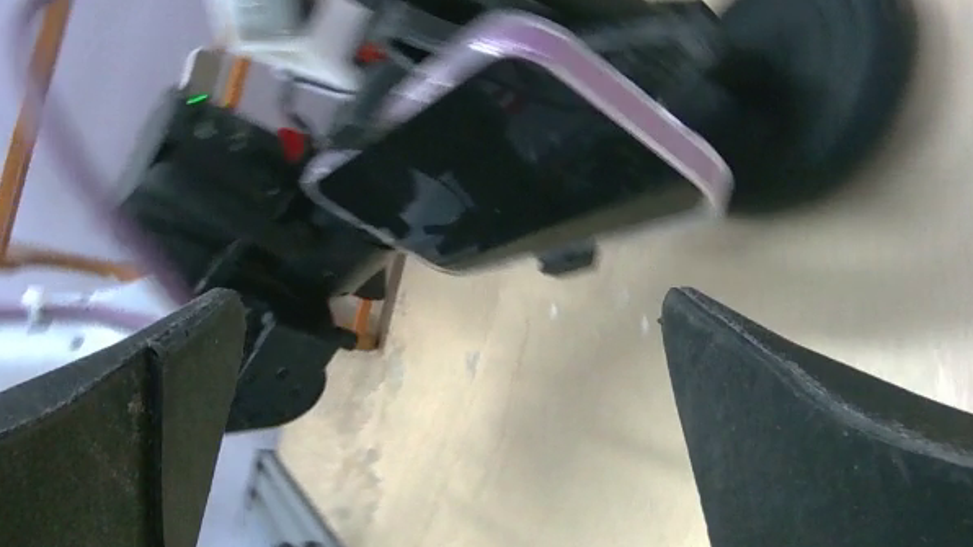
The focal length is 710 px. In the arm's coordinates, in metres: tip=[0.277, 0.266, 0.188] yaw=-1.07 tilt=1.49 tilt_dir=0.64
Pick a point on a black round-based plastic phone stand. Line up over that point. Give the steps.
Black round-based plastic phone stand: pixel (820, 26)
Going straight down, the gripper lands at: (919, 413)
Offset right in the image ≈ 0.023 m, ignoring height (the point only appears left of the landing spot because of the viewpoint)
Offset up in the image ≈ 0.137 m
Image right, in the arm's axes = (cos(yaw), sin(yaw)) = (cos(-1.07), sin(-1.07)) = (0.480, -0.877)
Image up, in the arm's axes = (-sin(yaw), cos(yaw)) = (0.877, 0.480)
Move = offset right × image right + offset up × image up = 0.023 × (0.480, -0.877) + 0.137 × (0.877, 0.480) = (0.131, 0.046) m
Target = tip + move = (0.277, 0.266) + (0.131, 0.046) = (0.408, 0.312) m
Distance to move = √(0.131² + 0.046²) = 0.139 m
Lined up to begin with (within 0.02 m)? 0.139 ≥ 0.02, so no
